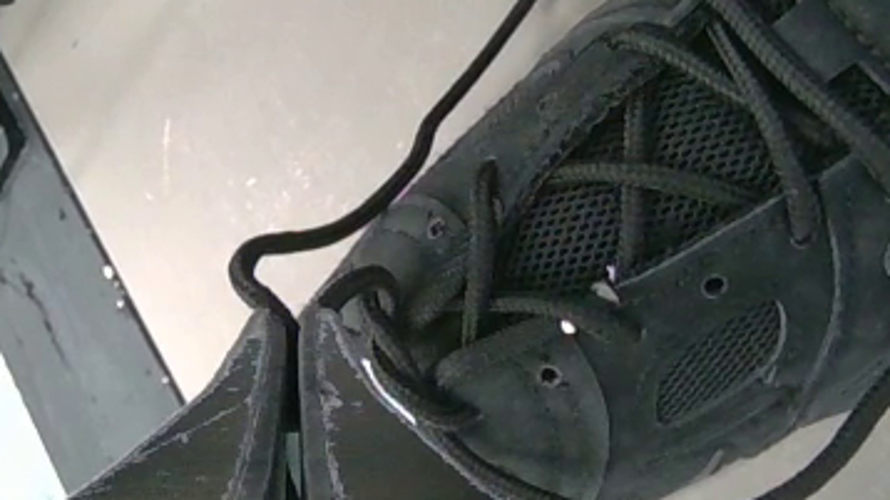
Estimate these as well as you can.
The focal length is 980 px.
Can you confirm the shoe at column 821, row 150 lies to the right of the end effector? Yep.
What is the forward (approach-axis) distance from the jaw tips to the shoe at column 821, row 150? Answer in centimeters. Leave out the unit. 2.2
